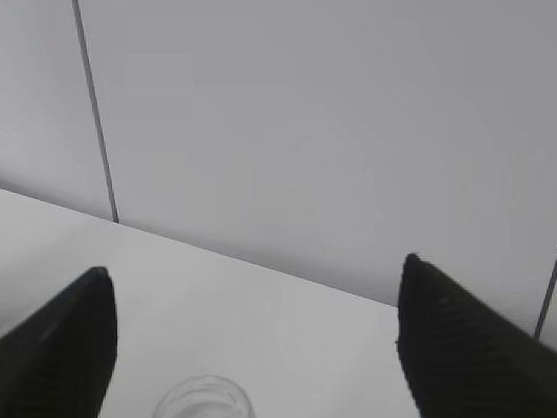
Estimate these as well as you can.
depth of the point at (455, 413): 9.5 cm
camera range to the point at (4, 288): 46.0 cm
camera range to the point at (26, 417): 7.6 cm
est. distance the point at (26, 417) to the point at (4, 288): 43.9 cm
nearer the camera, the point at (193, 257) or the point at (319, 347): The point at (319, 347)
